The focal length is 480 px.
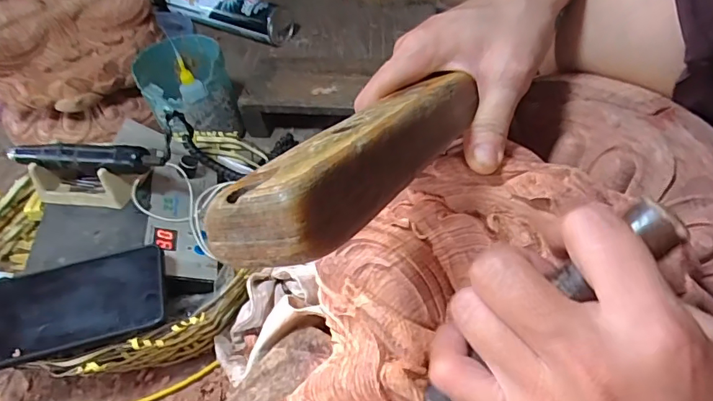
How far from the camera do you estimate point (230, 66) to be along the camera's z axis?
2.338 ft

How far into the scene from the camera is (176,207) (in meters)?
0.482

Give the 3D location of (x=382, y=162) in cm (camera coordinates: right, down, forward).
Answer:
(0.9, -1.3, 16.6)

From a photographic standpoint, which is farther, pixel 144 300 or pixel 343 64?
pixel 343 64

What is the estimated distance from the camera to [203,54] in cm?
60.7

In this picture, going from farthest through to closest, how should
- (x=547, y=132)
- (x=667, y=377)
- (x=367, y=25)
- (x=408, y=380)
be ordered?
(x=367, y=25), (x=547, y=132), (x=408, y=380), (x=667, y=377)

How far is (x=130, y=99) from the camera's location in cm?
61.4

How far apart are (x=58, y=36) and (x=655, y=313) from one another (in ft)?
2.102

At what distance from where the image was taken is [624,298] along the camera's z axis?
0.148 m

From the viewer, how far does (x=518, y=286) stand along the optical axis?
0.157 m

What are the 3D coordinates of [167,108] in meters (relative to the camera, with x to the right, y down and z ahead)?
(-0.216, -0.105, 0.550)

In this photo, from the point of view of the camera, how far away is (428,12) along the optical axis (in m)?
0.870

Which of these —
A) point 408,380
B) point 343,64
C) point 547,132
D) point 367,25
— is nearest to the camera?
point 408,380

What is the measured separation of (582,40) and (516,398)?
0.705 ft

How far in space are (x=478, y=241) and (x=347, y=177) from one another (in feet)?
0.407

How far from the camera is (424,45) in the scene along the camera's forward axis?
9.48 inches

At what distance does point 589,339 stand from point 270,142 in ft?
1.786

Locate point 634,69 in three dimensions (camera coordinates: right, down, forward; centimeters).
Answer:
(15.5, -7.3, 26.9)

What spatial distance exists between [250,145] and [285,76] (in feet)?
0.463

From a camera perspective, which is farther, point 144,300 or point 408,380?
point 144,300

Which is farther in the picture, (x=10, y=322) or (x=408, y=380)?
(x=10, y=322)

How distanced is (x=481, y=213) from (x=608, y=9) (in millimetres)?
135

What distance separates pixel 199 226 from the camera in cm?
47.6
